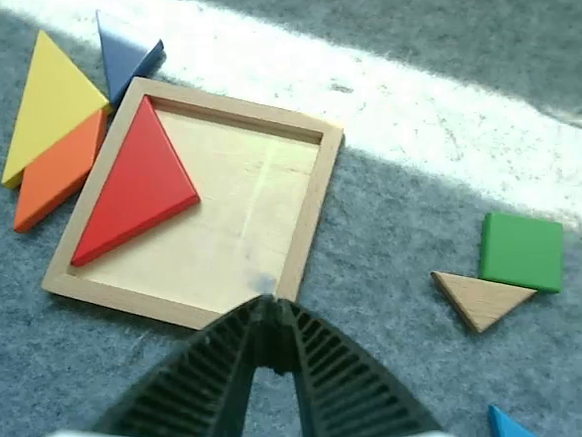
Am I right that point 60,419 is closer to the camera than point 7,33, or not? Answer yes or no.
Yes
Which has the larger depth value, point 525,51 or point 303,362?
Point 525,51
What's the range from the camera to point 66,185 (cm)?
23.3 cm
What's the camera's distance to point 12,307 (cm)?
22.4 cm
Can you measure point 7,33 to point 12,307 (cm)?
17.0 cm
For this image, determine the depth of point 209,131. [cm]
24.6 cm
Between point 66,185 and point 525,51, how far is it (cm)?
26.3 cm
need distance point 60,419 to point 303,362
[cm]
16.3 cm
